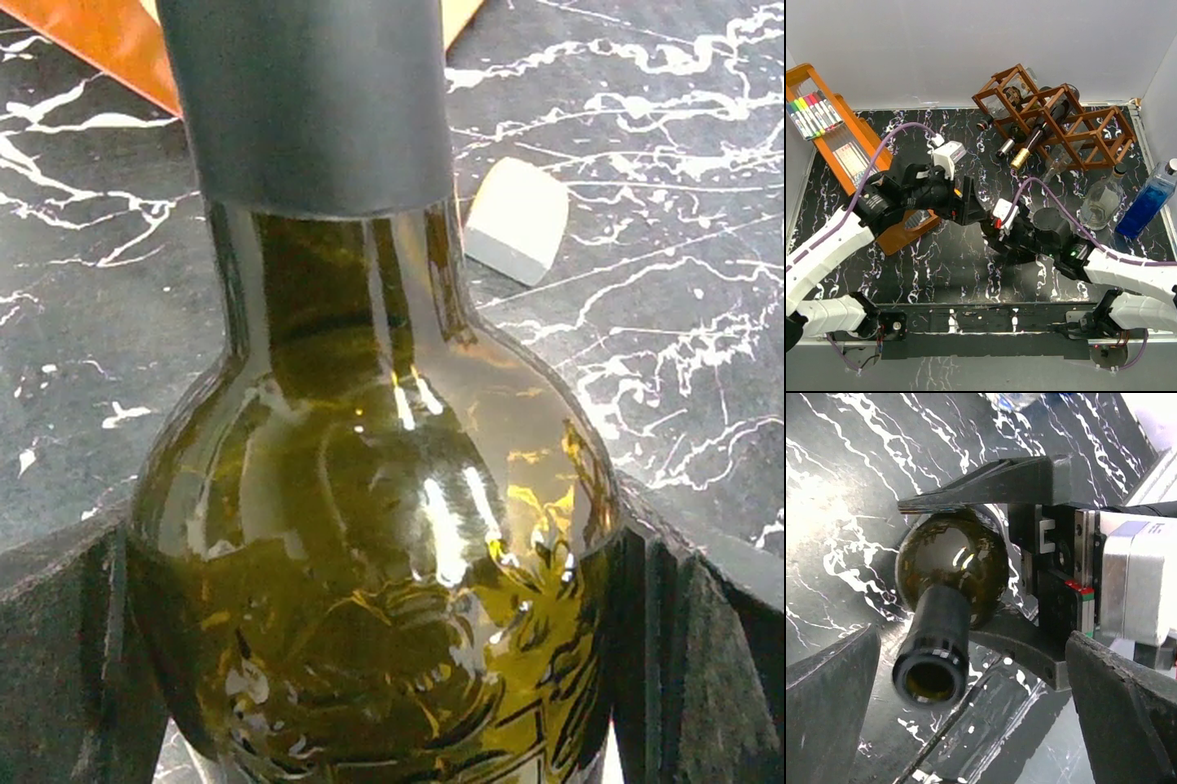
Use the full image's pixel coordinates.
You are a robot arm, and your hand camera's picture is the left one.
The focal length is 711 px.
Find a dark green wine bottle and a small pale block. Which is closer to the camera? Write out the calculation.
Dark green wine bottle: at (382, 490), depth ≈ 8.0 cm
Small pale block: at (516, 218), depth ≈ 32.1 cm
Comparison: 8.0 < 32.1
Closer to the camera: dark green wine bottle
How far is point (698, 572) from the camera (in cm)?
9.1
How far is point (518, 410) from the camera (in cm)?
9.3
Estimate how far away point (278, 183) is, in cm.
7.7
